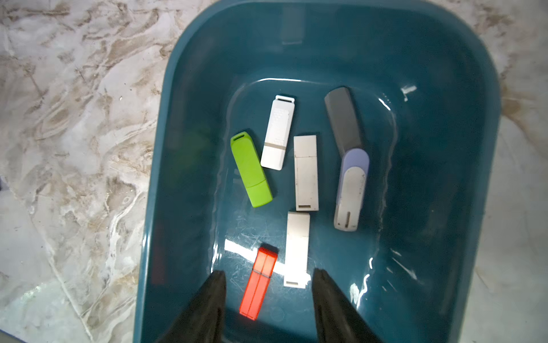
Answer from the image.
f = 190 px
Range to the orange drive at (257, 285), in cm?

The orange drive at (257, 285) sits about 16.1 centimeters away.

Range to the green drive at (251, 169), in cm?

The green drive at (251, 169) sits about 15.6 centimeters away.

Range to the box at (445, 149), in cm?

The box at (445, 149) sits about 10.4 centimeters away.

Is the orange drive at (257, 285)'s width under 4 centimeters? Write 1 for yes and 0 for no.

1

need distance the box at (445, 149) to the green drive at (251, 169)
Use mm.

Close to 122 millimeters.

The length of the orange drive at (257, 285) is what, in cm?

That's around 5.8 centimeters.

